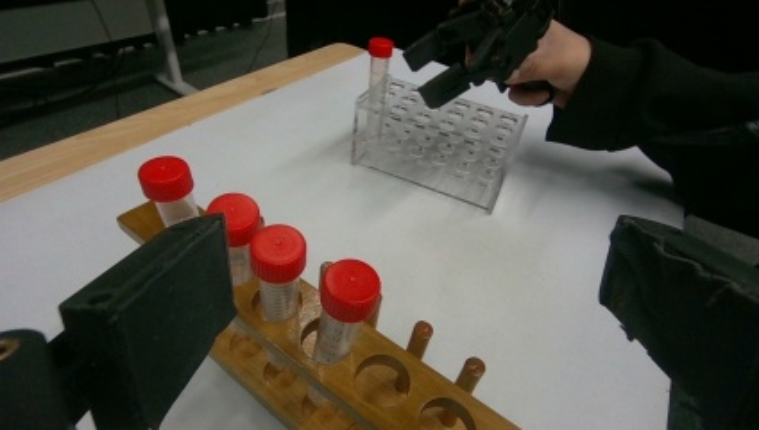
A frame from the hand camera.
Query: If you cut the photo vertically between the red screw cap seen at (349,291) and the red-capped test tube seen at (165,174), would the red-capped test tube be on the right-hand piece?
A: no B: yes
Result: A
Query: A list of the two items meant to run from left to right was accidentally written right to left. Which item heads that mistaken list, the red screw cap seen at (349,291) or the red-capped test tube?
A: the red-capped test tube B: the red screw cap
Result: B
